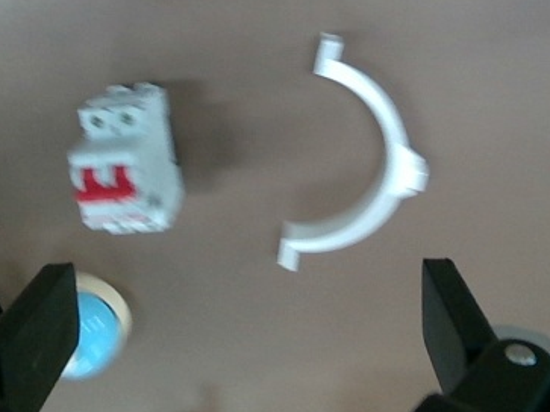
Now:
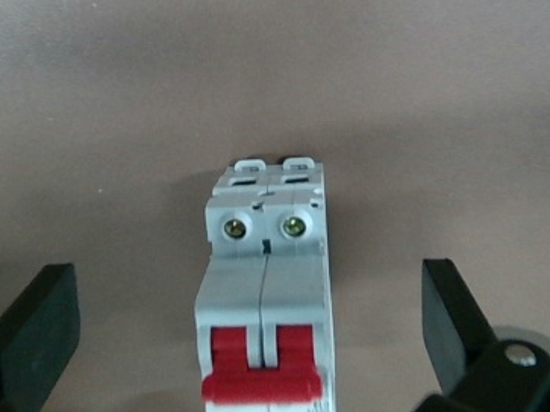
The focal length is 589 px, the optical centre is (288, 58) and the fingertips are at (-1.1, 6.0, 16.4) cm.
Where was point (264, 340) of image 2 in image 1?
[108, 173]
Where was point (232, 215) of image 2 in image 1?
[95, 114]
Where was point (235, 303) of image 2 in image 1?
[89, 153]
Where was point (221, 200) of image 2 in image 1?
[92, 107]
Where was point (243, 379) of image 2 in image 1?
[98, 191]
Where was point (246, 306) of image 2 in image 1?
[94, 154]
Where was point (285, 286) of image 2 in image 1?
[119, 147]
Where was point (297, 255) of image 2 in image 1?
[130, 133]
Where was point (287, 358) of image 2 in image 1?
[119, 181]
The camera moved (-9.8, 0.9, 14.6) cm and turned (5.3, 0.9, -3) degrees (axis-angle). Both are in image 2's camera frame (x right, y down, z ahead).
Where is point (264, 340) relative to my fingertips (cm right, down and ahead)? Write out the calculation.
Match in image 1: (108, 173)
Lens distortion: small
Without the rotation = (108, 173) rotated by (-5.3, -0.9, 3) degrees = (86, 221)
Parallax in x = 86 − 264 = -178 px
Pixels from centre = 86 − 288 = -202 px
Depth = (focal length × move right − pixels from centre × move ahead) ÷ parallax = (589 × (-9.8) − (-202) × 14.6) ÷ (-178) = (-5772.2 − (-2949.2)) ÷ (-178) = -2823 ÷ (-178) = 15.9 cm
Right of the camera = (x − centre x) × depth ÷ focal length = (264 − 288) × 15.9 ÷ 589 = -0.6 cm
Down from the camera = (y − centre y) × depth ÷ focal length = (340 − 58) × 15.9 ÷ 589 = 7.6 cm
Offset = (right, down, depth) − fingertips = (-0.6, 7.6, 15.9) − (-1.1, 6.0, 16.4) = (0.5, 1.6, -0.5) cm
Between the fingers? maybe
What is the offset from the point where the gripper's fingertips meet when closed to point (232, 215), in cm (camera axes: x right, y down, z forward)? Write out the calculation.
Match in image 1: (95, 114)
Lens distortion: small
Without the rotation = (95, 114) rotated by (-5.3, -0.9, 3) degrees = (78, 159)
Parallax in x = 78 − 232 = -154 px
Pixels from centre = 78 − 288 = -210 px
Depth = (focal length × move right − pixels from centre × move ahead) ÷ parallax = (589 × (-9.8) − (-210) × 14.6) ÷ (-154) = (-5772.2 − (-3066)) ÷ (-154) = -2706.2 ÷ (-154) = 17.6 cm
Right of the camera = (x − centre x) × depth ÷ focal length = (232 − 288) × 17.6 ÷ 589 = -1.7 cm
Down from the camera = (y − centre y) × depth ÷ focal length = (215 − 58) × 17.6 ÷ 589 = 4.7 cm
Offset = (right, down, depth) − fingertips = (-1.7, 4.7, 17.6) − (-1.1, 6.0, 16.4) = (-0.6, -1.3, 1.2) cm
Between the fingers? maybe
